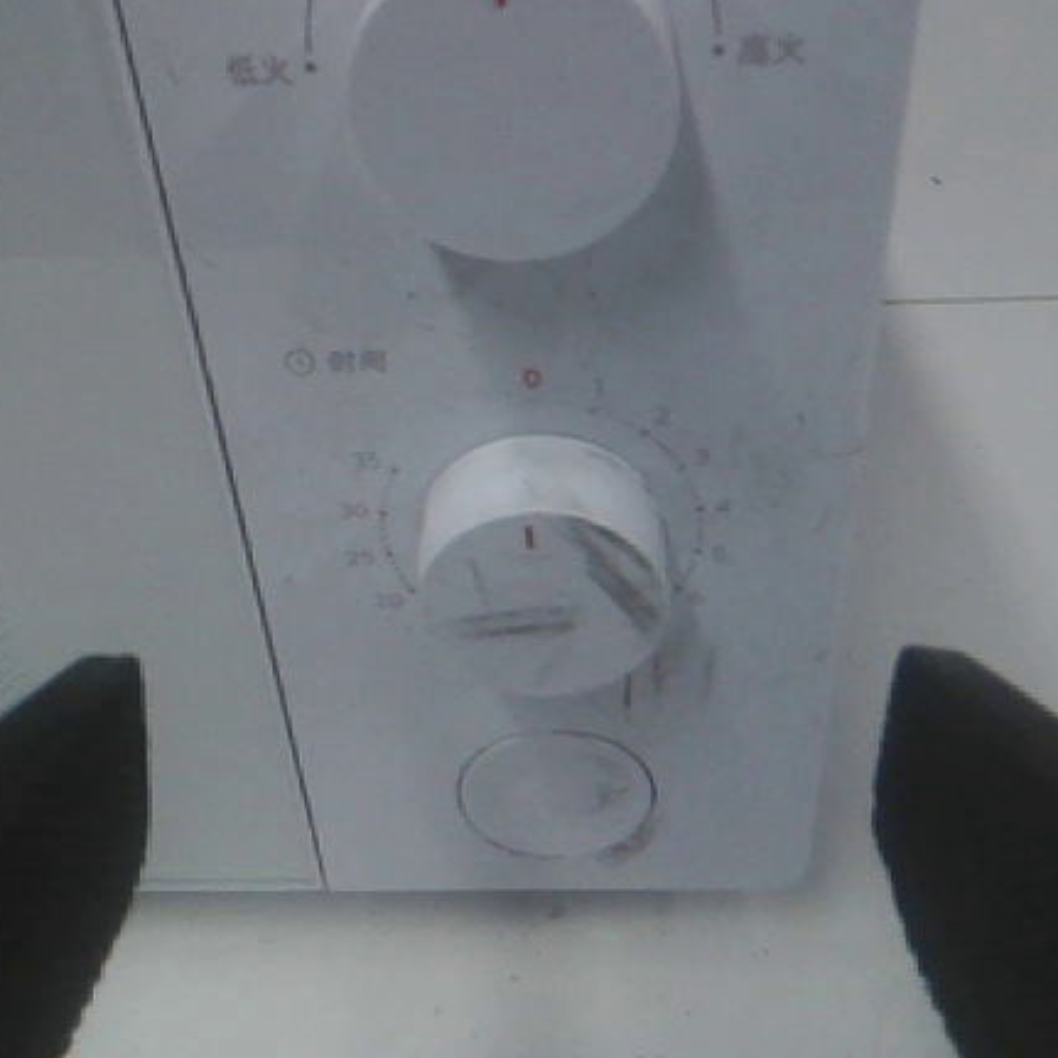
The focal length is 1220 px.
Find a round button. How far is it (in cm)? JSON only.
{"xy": [548, 794], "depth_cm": 22.1}
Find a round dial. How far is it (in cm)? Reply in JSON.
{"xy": [516, 94], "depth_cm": 13.0}
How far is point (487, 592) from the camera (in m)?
0.171
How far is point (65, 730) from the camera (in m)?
0.099
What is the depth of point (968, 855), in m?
0.102
